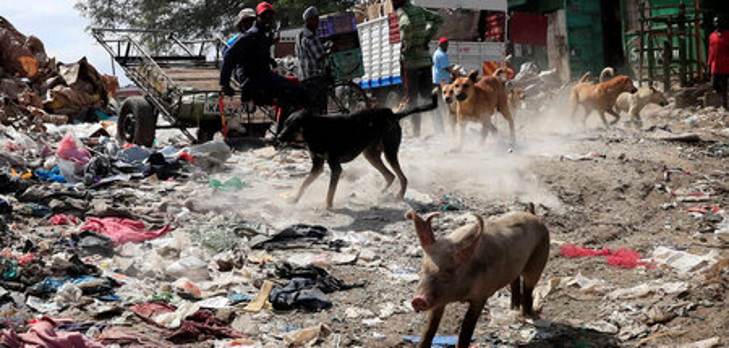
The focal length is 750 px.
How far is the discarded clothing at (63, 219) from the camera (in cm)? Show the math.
Endpoints: (49, 219), (78, 219)
Physical span ≈ 27.7 cm
Span in pixels = 78 − 49 = 29 px
Distance from the camera = focal length × physical span / span in pixels = 750 × 27.7 / 29 = 716.4 cm
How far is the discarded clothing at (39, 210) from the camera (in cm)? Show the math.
Endpoints: (22, 209), (52, 211)
Physical span ≈ 29.8 cm
Span in pixels = √((52 − 22)² + (211 − 209)²) = 30 px
Distance from the camera = focal length × physical span / span in pixels = 750 × 29.8 / 30 = 745.0 cm
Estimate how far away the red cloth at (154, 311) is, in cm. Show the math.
Endpoints: (129, 307), (174, 309)
Physical span ≈ 29.2 cm
Span in pixels = √((174 − 129)² + (309 − 307)²) = 45 px
Distance from the camera = focal length × physical span / span in pixels = 750 × 29.2 / 45 = 486.7 cm
